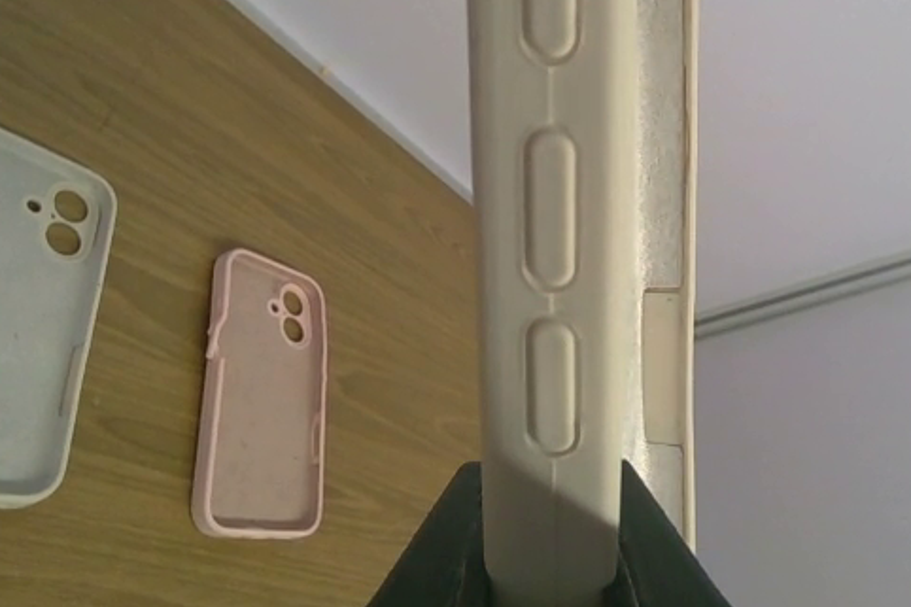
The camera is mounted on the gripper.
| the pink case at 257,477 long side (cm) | 15.3 |
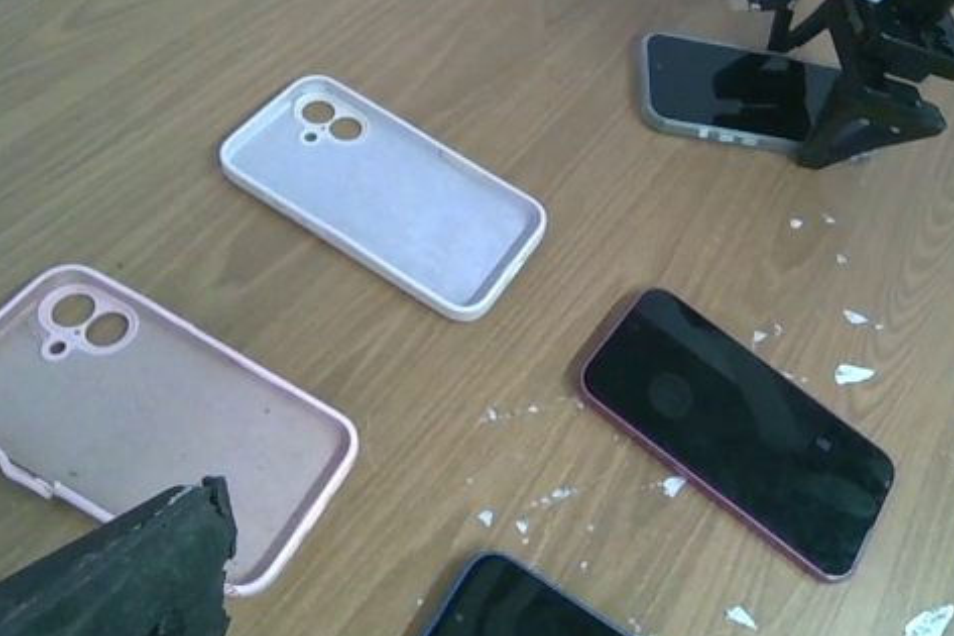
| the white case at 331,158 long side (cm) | 15.3 |
